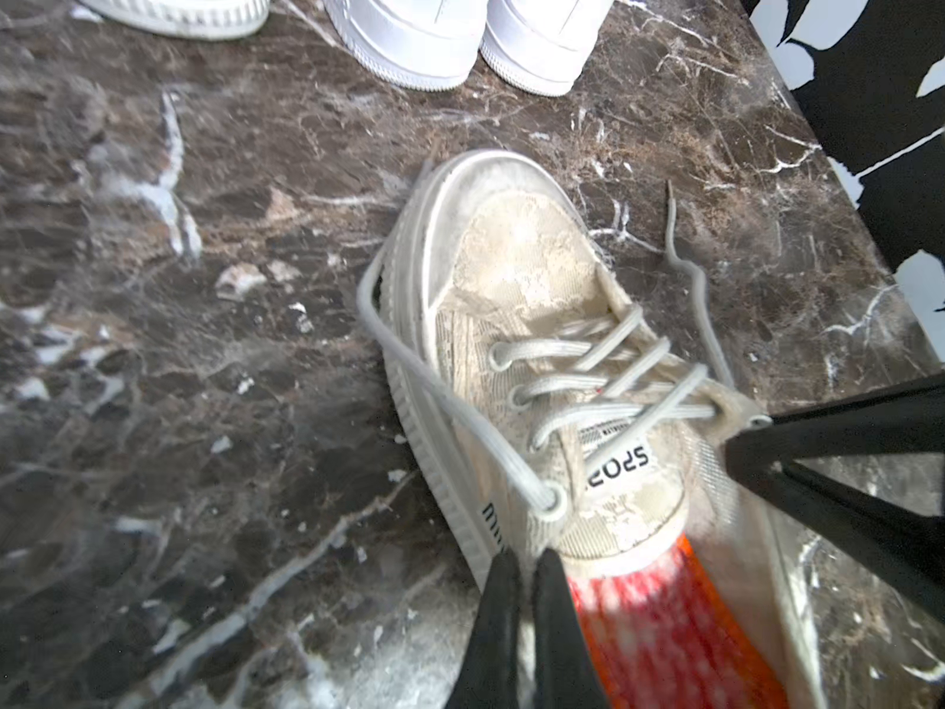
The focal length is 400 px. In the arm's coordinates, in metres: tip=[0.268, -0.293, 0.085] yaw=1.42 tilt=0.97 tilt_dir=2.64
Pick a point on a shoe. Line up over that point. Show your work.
Shoe: pixel (413, 40)
Where the gripper would land: (433, 556)
Gap right in the picture ~ -0.038 m
Gap up in the picture ~ 0.215 m
Picture right, in the arm's axes = (cos(yaw), sin(yaw)) = (cos(1.42), sin(1.42)) = (0.150, 0.989)
Picture up, in the arm's axes = (-sin(yaw), cos(yaw)) = (-0.989, 0.150)
Move = gap right * picture right + gap up * picture up = -0.038 * (0.150, 0.989) + 0.215 * (-0.989, 0.150) = (-0.218, -0.005) m
Target = tip + move = (0.268, -0.293) + (-0.218, -0.005) = (0.050, -0.298) m
Distance to move = sqrt((-0.218)**2 + (-0.005)**2) = 0.218 m
Lined up already (within 0.02 m)? 0.218 >= 0.02, so no
